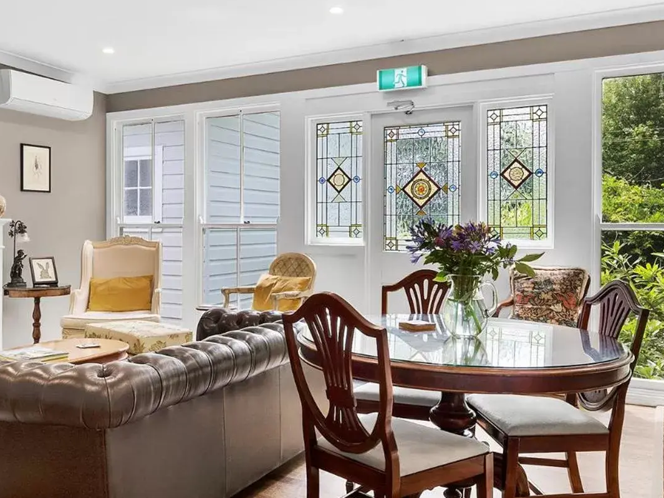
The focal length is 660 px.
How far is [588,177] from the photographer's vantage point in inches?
191

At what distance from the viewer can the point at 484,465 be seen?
219 cm

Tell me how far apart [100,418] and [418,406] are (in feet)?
4.35

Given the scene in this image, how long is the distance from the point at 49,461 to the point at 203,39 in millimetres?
3864

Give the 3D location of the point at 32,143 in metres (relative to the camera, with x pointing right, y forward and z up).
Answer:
(-2.79, 5.91, 0.99)

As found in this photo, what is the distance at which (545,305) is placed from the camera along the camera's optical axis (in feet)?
15.2

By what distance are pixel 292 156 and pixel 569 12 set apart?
2485 millimetres

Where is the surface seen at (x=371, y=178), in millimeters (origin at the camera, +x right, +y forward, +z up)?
(329, 5612, 603)

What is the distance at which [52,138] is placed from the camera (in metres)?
6.14

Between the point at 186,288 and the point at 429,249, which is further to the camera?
the point at 186,288

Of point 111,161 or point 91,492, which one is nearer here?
point 91,492

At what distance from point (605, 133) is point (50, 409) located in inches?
167

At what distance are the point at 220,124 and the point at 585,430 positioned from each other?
4.81 m

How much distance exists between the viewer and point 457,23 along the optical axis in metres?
4.97

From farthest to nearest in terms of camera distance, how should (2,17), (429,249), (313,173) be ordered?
(313,173), (2,17), (429,249)

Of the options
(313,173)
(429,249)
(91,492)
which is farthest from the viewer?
(313,173)

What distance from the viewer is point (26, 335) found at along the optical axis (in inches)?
232

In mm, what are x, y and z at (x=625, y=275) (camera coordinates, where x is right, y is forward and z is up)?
(2087, 4863, -187)

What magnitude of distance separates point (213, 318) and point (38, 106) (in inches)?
131

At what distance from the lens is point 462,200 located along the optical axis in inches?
208

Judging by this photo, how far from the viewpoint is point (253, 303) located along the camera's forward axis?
533cm

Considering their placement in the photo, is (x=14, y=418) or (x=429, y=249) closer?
(x=14, y=418)

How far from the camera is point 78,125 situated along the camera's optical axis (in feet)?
21.1
